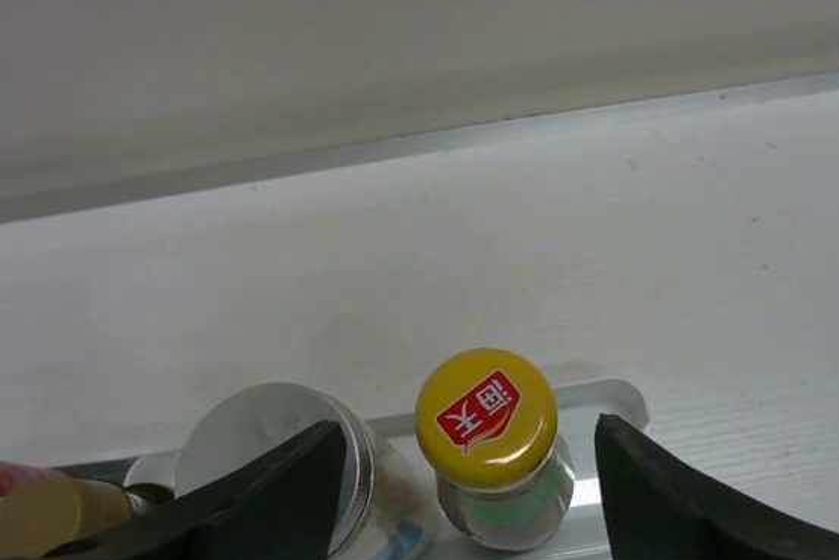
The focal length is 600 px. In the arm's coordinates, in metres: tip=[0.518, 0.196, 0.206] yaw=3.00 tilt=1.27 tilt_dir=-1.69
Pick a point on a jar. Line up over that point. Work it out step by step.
Jar: pixel (493, 448)
Going straight down, the gripper lands at: (468, 431)
Error right in the picture ≈ 0.007 m
Error up in the picture ≈ -0.007 m
Picture right, in the arm's axes = (cos(yaw), sin(yaw)) = (cos(3.00), sin(3.00)) = (-0.990, 0.141)
Picture up, in the arm's axes = (-sin(yaw), cos(yaw)) = (-0.141, -0.990)
Move = error right × picture right + error up × picture up = 0.007 × (-0.990, 0.141) + (-0.007) × (-0.141, -0.990) = (-0.006, 0.008) m
Target = tip + move = (0.518, 0.196) + (-0.006, 0.008) = (0.512, 0.204) m
Distance to move = √((-0.006)² + 0.008²) = 0.010 m
Already lined up (within 0.02 m)? 0.010 < 0.02, so yes
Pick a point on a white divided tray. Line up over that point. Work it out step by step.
White divided tray: pixel (584, 401)
Going straight down, the gripper lands at: (468, 431)
Error right in the picture ≈ 0.041 m
Error up in the picture ≈ 0.062 m
Picture right, in the arm's axes = (cos(yaw), sin(yaw)) = (cos(3.00), sin(3.00)) = (-0.990, 0.141)
Picture up, in the arm's axes = (-sin(yaw), cos(yaw)) = (-0.141, -0.990)
Move = error right × picture right + error up × picture up = 0.041 × (-0.990, 0.141) + 0.062 × (-0.141, -0.990) = (-0.049, -0.056) m
Target = tip + move = (0.518, 0.196) + (-0.049, -0.056) = (0.469, 0.140) m
Distance to move = √((-0.049)² + (-0.056)²) = 0.074 m
Already lined up (within 0.02 m)? 0.074 ≥ 0.02, so no
